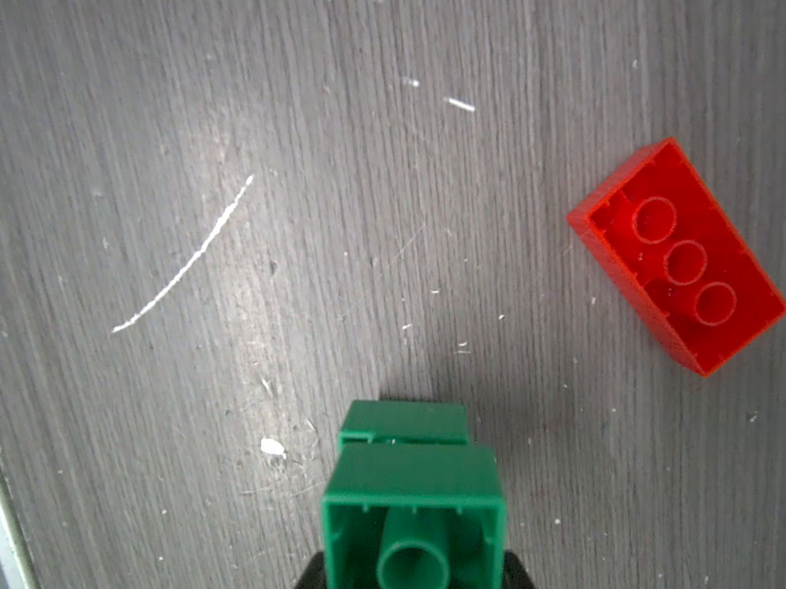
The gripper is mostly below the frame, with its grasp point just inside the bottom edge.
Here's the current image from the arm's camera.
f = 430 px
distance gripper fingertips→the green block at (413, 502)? 31 millimetres
